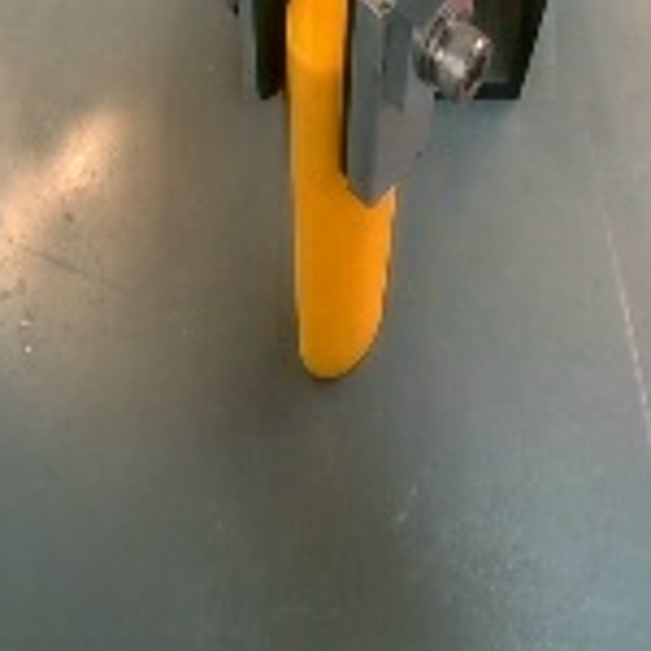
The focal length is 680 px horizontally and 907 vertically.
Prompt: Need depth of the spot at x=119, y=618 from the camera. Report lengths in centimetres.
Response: 18.6

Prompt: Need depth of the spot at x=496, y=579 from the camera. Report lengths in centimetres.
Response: 19.3

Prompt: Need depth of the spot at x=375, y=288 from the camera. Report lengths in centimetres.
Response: 19.7

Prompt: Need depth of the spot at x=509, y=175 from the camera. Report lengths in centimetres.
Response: 24.0

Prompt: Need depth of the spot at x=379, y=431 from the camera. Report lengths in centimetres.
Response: 20.6

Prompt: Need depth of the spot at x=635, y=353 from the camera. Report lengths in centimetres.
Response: 21.7

